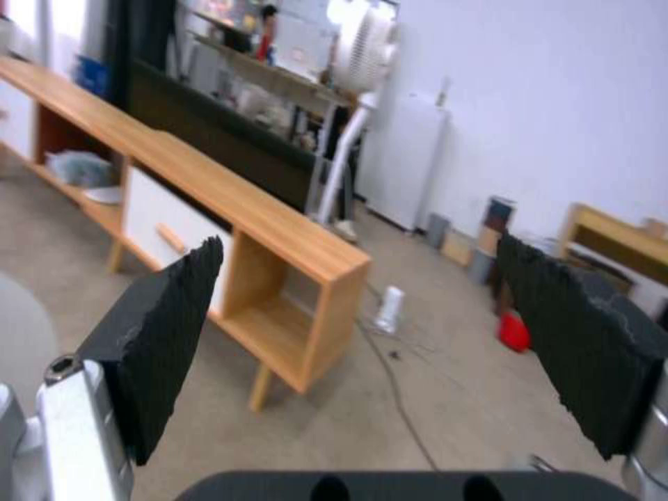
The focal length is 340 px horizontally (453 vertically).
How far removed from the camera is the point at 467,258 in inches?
128.33

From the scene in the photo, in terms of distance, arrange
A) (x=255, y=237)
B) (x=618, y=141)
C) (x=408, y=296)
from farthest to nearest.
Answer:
(x=618, y=141) > (x=408, y=296) > (x=255, y=237)

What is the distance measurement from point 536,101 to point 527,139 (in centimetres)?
26.8

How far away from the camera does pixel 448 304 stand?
231.0 centimetres

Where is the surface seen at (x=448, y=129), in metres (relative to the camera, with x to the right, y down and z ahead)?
(1.208, -0.986, 3.615)

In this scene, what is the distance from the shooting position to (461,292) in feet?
8.708

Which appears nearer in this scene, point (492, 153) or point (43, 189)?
point (43, 189)

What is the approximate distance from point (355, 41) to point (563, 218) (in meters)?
2.875

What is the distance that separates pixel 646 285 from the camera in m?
2.896

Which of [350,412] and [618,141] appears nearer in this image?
[350,412]

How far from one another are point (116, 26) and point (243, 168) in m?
1.194

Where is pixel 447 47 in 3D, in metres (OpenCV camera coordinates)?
(1.161, -1.595, 3.508)

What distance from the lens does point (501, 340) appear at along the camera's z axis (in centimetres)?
212.5

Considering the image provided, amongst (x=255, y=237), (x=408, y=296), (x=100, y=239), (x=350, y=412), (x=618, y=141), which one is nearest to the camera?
(x=255, y=237)

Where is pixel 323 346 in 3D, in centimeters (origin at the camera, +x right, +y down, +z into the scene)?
(-3.0, 18.6, 89.0)

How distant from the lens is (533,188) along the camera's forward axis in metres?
3.334

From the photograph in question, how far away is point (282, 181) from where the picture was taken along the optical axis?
1.177 m

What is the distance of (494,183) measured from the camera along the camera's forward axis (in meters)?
3.488

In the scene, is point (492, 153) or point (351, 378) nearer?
point (351, 378)

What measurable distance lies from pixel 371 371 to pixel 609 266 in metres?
2.694

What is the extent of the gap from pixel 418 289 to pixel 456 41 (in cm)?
223.5

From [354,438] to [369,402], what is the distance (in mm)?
176

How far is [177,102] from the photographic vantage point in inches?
54.75
